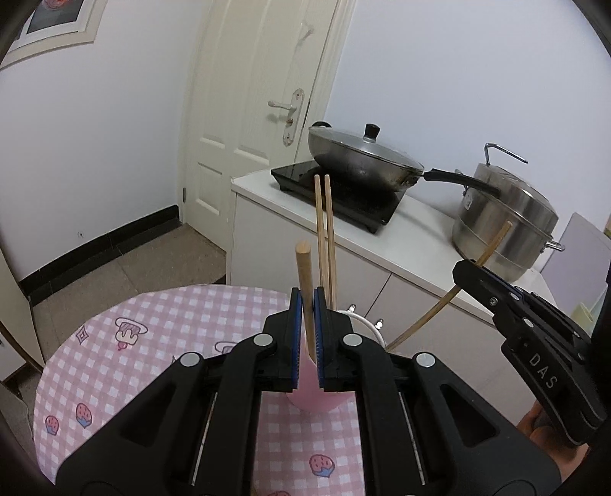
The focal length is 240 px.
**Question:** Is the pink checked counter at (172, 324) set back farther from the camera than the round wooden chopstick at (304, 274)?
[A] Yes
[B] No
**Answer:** [A]

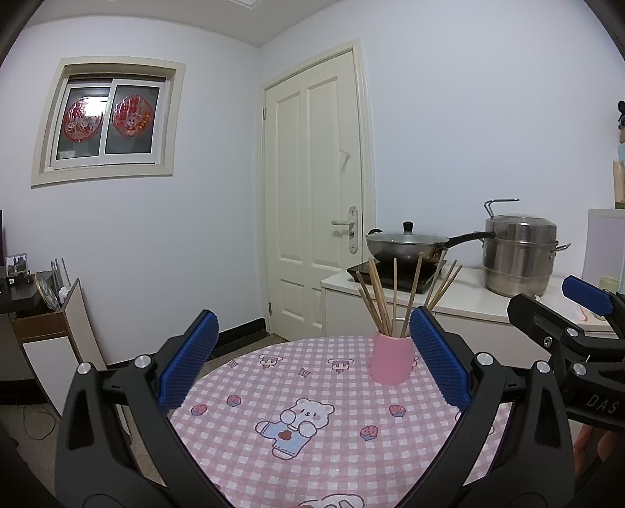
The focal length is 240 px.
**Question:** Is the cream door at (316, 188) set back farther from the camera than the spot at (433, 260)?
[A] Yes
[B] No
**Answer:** [A]

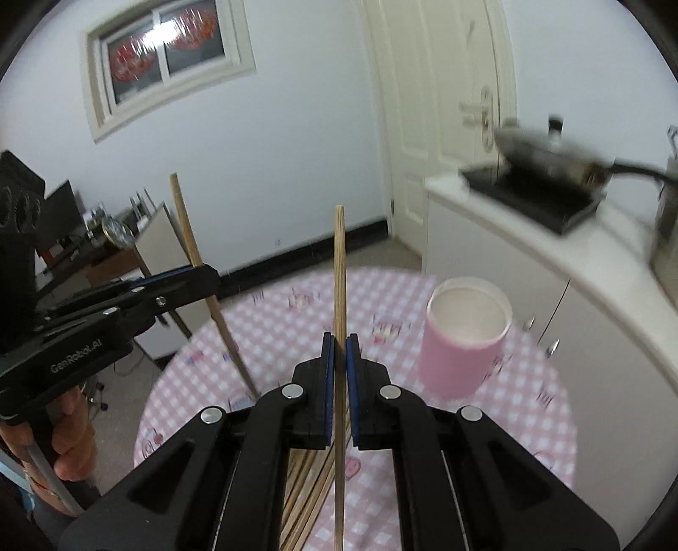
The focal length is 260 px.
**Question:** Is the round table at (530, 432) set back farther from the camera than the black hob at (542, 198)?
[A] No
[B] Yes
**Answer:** [A]

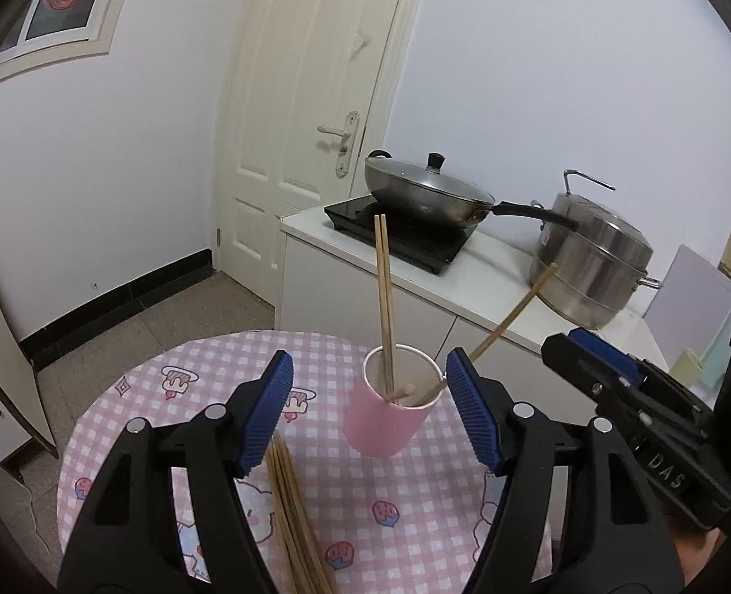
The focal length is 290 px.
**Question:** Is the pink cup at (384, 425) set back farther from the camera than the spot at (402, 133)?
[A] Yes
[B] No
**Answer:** [B]

